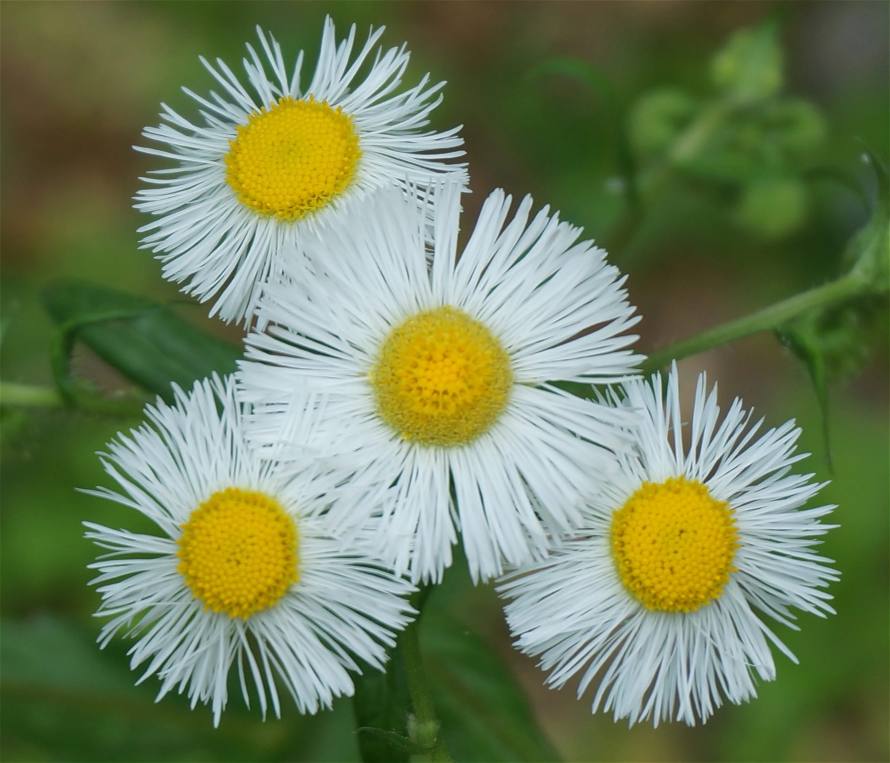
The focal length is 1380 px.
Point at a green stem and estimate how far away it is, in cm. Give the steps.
Location: (758, 320)
Opposite edges: (643, 366), (863, 281)
Span in pixels = sqrt((863 - 643)^2 + (366 - 281)^2) = 236 px
Physical span: about 1.4 cm
Depth = focal length * physical span / span in pixels = 1380 * 1.4 / 236 = 8.2 cm
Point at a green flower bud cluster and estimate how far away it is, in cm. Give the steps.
Location: (737, 135)
Opposite edges: (675, 89), (806, 219)
Span in pixels = sqrt((806 - 675)^2 + (219 - 89)^2) = 185 px
Physical span: about 1.4 cm
Depth = focal length * physical span / span in pixels = 1380 * 1.4 / 185 = 10.4 cm
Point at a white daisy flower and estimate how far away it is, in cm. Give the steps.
Location: (453, 373)
Opposite edges: (335, 230), (578, 518)
Span in pixels = sqrt((578 - 335)^2 + (518 - 230)^2) = 377 px
Physical span: about 2.0 cm
Depth = focal length * physical span / span in pixels = 1380 * 2.0 / 377 = 7.3 cm
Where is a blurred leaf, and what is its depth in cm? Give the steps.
Location: (133, 337)
Opposite edges: (46, 309), (233, 369)
Span in pixels = sqrt((233 - 46)^2 + (369 - 309)^2) = 196 px
Physical span: about 1.2 cm
Depth = focal length * physical span / span in pixels = 1380 * 1.2 / 196 = 8.4 cm
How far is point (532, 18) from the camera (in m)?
0.14
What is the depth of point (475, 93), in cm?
13.4
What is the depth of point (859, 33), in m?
0.14
